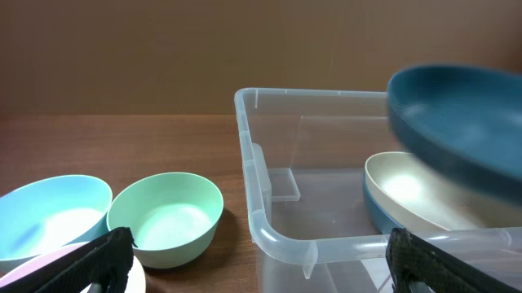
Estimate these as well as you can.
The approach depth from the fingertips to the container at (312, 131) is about 300 millimetres.
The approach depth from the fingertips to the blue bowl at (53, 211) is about 177 millimetres.
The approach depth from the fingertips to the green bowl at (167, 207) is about 200 millimetres.
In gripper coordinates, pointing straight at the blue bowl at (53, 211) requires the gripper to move down.
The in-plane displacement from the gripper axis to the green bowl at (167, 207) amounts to 121 millimetres to the left and 147 millimetres down.
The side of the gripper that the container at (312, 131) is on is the right.
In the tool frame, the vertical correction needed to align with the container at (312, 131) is 83 millimetres down.
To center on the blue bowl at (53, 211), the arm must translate left.
